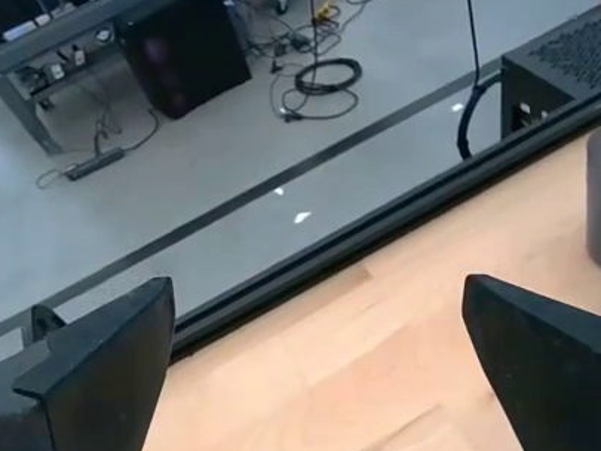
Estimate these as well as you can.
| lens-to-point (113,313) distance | 0.08 m. |
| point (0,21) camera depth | 2.13 m. |
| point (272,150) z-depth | 1.95 m. |
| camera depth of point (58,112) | 2.79 m. |
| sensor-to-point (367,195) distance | 1.62 m. |
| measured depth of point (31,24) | 2.21 m. |
